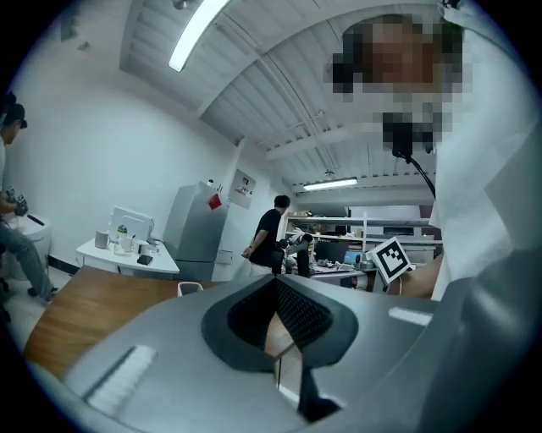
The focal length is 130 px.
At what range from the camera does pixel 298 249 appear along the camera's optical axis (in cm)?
147.8

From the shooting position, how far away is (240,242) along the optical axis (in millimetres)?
2181

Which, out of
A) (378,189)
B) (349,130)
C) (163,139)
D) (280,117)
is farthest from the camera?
(378,189)

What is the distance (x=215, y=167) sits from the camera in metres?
1.988

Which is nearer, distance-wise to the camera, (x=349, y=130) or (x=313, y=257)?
(x=349, y=130)

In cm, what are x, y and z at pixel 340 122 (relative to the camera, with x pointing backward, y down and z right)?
(-158.4, -142.8, 104.0)

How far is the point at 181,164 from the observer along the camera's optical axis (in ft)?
5.102

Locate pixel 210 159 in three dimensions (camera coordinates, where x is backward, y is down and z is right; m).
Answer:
(-1.910, -0.918, -1.035)

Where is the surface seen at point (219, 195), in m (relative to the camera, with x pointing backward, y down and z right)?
(-1.470, -0.225, -0.639)

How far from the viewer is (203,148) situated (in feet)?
5.926

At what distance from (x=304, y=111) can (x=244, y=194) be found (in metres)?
1.659

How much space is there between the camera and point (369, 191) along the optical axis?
297.6 centimetres

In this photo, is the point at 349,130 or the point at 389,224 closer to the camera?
the point at 349,130

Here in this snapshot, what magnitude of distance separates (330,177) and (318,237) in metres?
1.612

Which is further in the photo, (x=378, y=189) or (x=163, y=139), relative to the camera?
(x=378, y=189)

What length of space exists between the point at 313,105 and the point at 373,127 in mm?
912

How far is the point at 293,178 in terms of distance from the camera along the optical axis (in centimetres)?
363.8

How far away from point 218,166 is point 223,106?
1025mm

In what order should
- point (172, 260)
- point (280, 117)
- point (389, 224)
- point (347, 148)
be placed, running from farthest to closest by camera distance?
point (389, 224)
point (347, 148)
point (280, 117)
point (172, 260)

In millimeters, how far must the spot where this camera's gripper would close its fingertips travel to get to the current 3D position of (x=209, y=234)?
1477

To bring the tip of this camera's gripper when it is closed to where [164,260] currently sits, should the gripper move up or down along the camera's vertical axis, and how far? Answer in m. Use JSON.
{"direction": "down", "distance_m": 0.267}

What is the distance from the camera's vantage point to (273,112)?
1695mm

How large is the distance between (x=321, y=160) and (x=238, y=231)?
2.263 metres

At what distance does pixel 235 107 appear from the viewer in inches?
65.55

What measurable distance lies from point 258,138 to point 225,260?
7.653 ft

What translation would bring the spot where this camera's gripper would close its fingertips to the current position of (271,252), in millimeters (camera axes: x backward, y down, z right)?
(-1317, 386, -22)

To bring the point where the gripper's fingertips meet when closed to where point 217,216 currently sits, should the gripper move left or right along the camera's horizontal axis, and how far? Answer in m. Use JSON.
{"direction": "left", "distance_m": 0.675}
